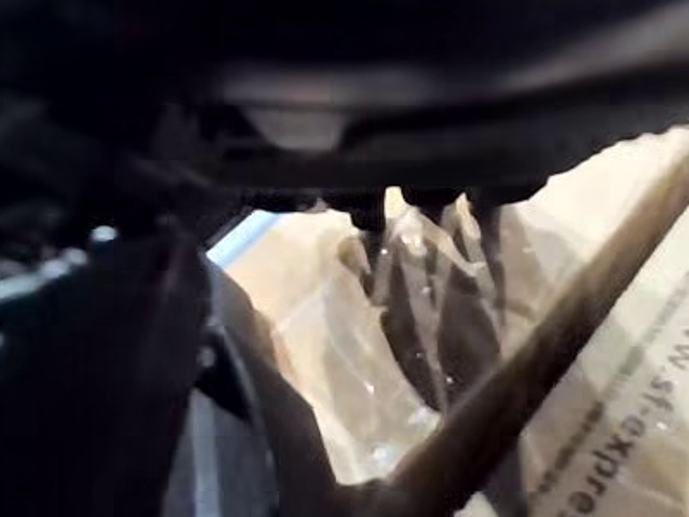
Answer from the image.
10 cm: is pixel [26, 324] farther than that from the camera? nope
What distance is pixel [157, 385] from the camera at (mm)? 63 mm
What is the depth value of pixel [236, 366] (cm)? 10.5 cm
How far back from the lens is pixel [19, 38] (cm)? 5.1 cm
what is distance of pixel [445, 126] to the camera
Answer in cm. 6.1 cm
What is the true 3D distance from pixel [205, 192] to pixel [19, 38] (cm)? 2.4 cm
